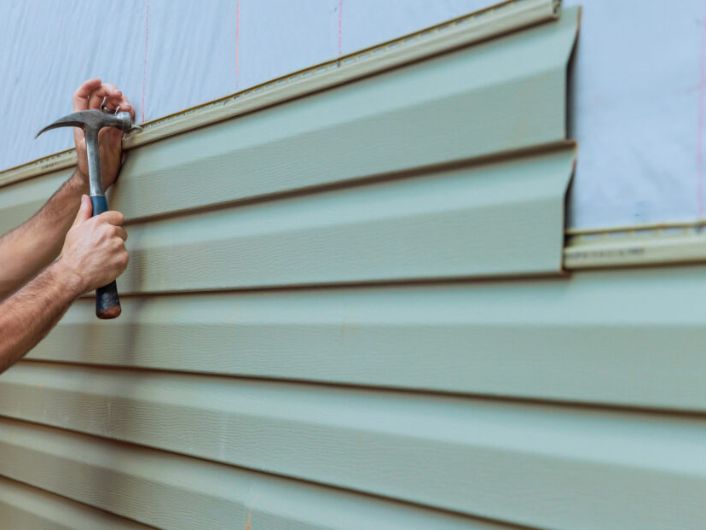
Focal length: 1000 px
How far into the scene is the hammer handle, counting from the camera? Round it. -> around 1.6 m
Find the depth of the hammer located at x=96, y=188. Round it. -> around 1.6 m
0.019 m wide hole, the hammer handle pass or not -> no
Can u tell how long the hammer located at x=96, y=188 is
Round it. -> around 0.3 m
